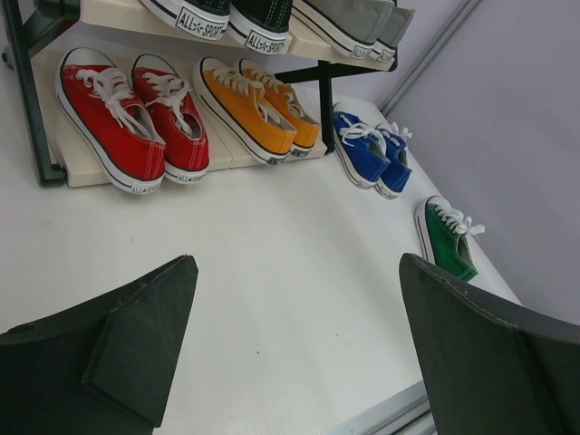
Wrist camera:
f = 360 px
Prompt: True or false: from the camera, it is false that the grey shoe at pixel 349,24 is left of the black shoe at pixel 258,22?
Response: true

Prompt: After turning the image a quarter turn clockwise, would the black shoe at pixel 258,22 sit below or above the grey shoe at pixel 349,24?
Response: above

